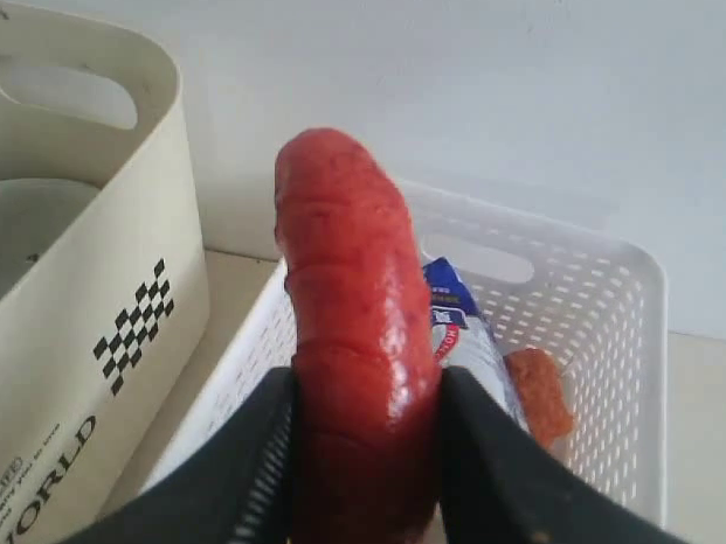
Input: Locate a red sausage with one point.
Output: (345, 260)
